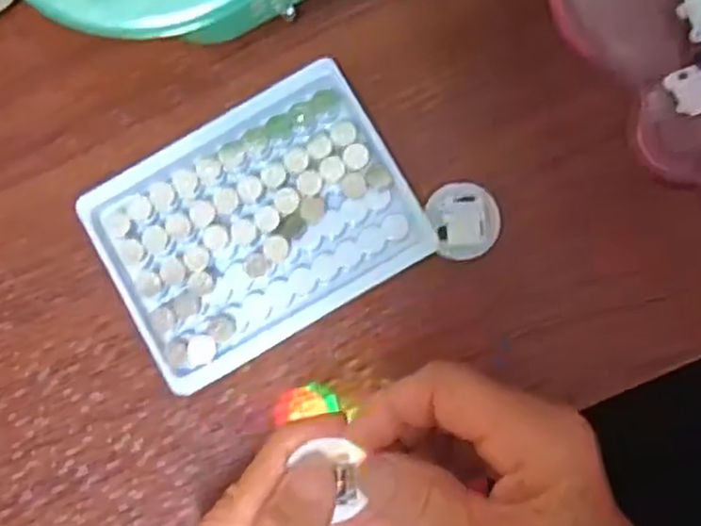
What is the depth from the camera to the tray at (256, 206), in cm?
31.2
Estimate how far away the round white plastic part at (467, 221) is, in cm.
30.9
